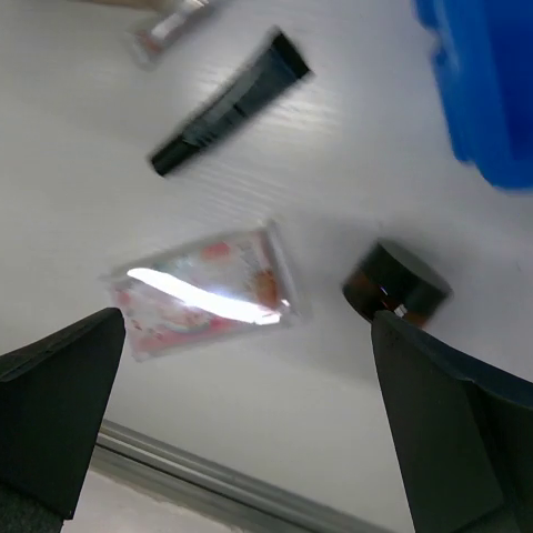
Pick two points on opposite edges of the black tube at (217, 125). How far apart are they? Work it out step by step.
Actual size ~ 8.8 cm
Edges: (176, 168), (295, 48)
Size in pixels = sqrt((295 - 176)**2 + (168 - 48)**2) = 169 px
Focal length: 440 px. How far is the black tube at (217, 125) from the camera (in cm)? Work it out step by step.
Distance from the camera = focal length * actual size / size in pixels = 440 * 8.8 / 169 = 22.9 cm
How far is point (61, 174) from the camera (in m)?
0.272
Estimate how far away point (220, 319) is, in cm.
26.4
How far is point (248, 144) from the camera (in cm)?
23.9
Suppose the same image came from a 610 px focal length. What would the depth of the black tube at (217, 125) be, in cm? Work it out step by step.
Distance from the camera = focal length * actual size / size in pixels = 610 * 8.8 / 169 = 31.8 cm
